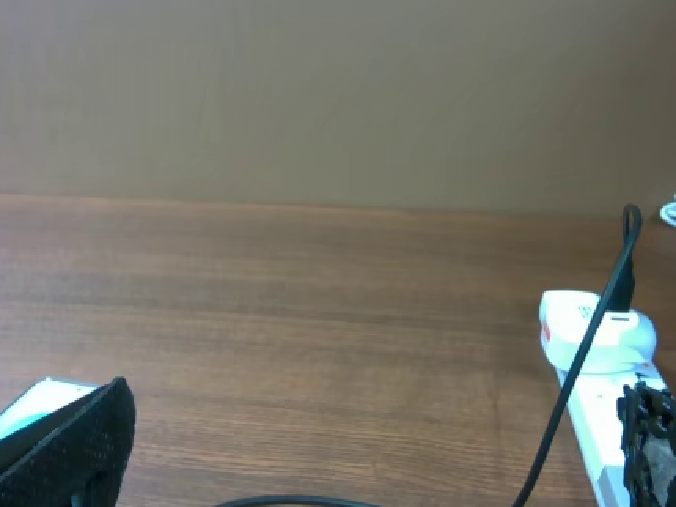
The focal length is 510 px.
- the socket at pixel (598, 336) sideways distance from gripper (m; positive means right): +0.140
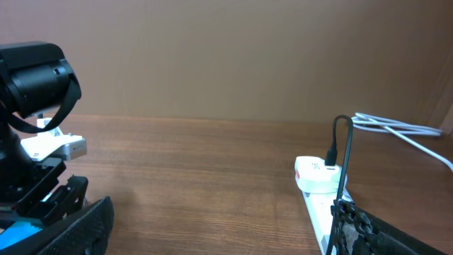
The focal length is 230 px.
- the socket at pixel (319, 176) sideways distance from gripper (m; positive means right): +0.139
